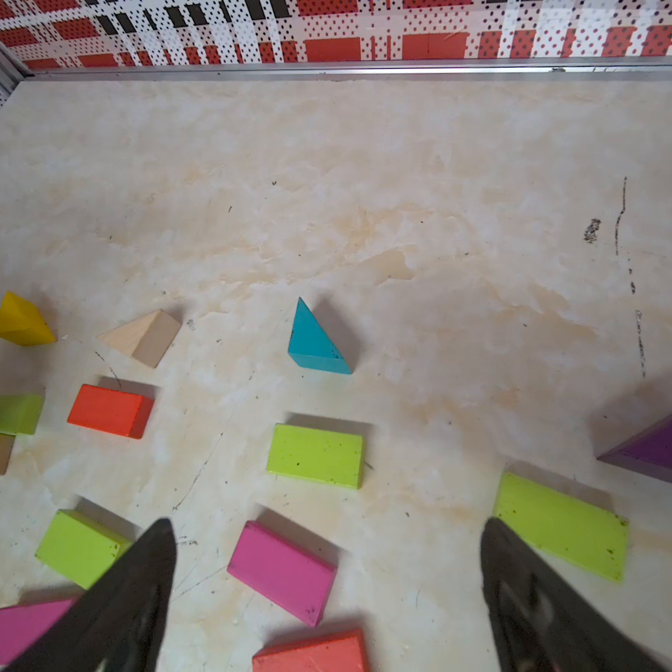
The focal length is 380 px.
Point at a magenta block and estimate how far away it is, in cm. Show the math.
Position in the image: (271, 563)
Edges: (236, 547), (327, 599)
Size in the image = √((327 − 236)² + (599 − 547)²) = 105 px
True size ≈ 6.0 cm
Depth = focal length × true size / size in the image = 380 × 6.0 / 105 = 21.7 cm
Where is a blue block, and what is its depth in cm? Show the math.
Position in the image: (312, 348)
Edges: (293, 359), (326, 334)
Size in the image = √((326 − 293)² + (359 − 334)²) = 41 px
True size ≈ 2.7 cm
Depth = focal length × true size / size in the image = 380 × 2.7 / 41 = 25.0 cm
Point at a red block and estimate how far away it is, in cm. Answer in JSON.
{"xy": [111, 411], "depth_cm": 28.5}
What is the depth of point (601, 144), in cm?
29.7
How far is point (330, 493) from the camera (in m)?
0.243
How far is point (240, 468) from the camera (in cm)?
26.2
